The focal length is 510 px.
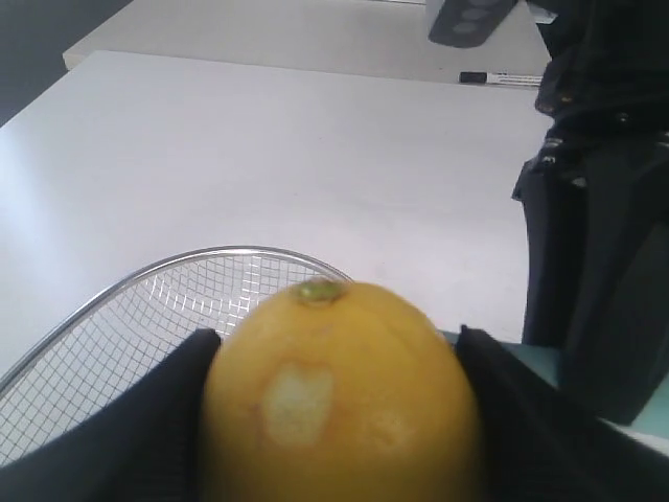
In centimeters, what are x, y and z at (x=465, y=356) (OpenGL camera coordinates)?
(2.7, -2.6, -10.6)

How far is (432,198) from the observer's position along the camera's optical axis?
50.3 cm

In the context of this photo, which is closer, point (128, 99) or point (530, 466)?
point (530, 466)

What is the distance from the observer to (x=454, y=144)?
0.578 m

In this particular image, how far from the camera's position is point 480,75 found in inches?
28.17

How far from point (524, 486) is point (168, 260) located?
0.286 meters

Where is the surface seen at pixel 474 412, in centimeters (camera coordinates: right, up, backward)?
(2.6, -3.4, -9.4)

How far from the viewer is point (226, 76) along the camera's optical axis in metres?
0.706

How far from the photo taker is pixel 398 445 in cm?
7.9

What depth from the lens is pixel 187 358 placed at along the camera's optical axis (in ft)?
0.322

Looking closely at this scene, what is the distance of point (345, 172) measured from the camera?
1.767ft

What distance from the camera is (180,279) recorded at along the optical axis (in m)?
0.335

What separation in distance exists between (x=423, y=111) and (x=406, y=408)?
0.590 meters

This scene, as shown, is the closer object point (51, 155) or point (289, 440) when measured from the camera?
point (289, 440)

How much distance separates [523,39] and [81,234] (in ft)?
2.298

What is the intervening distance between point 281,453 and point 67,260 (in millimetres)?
411

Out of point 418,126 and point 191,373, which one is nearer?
point 191,373
